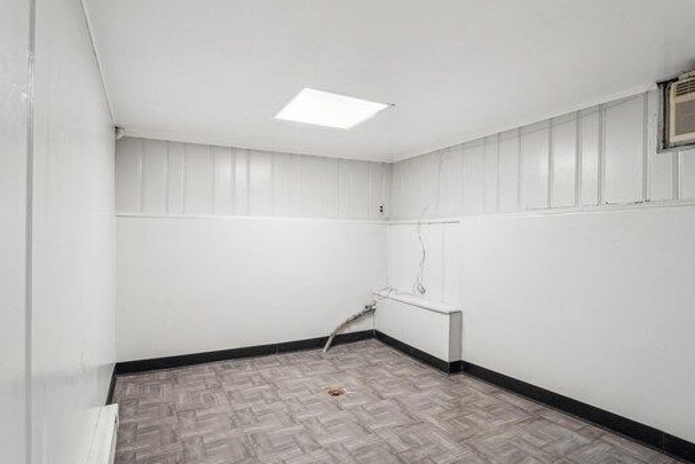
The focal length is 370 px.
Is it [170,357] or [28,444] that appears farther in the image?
[170,357]

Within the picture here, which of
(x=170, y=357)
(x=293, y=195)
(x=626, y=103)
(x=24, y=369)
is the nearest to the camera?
(x=24, y=369)

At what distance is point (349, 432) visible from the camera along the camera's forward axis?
2.56 m

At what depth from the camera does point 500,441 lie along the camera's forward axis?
2.49 metres

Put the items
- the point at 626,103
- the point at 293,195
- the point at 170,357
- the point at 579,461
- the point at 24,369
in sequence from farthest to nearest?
the point at 293,195, the point at 170,357, the point at 626,103, the point at 579,461, the point at 24,369

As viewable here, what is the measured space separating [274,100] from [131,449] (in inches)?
103

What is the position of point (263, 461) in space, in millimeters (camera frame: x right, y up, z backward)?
(-521, -1428, -2192)

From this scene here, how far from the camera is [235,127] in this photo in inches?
139

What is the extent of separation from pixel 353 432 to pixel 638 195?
2625 mm

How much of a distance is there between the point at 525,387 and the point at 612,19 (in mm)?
2785

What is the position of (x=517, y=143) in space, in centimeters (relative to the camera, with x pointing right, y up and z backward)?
(158, 81, -352)

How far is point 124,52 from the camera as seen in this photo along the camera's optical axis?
210cm

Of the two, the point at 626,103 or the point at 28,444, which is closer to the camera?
the point at 28,444

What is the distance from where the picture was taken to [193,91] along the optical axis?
8.76ft

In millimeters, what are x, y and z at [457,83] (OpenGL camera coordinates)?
(755, 1018, -2609)

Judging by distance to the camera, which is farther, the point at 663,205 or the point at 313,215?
the point at 313,215

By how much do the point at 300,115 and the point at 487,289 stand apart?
2437 millimetres

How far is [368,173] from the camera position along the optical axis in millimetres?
5063

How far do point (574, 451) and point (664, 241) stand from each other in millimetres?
1509

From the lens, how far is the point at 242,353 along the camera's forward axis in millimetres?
4100

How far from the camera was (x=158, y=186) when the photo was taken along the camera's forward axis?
374 cm

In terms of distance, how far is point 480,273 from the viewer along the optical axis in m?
3.74

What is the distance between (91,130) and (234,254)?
2386mm
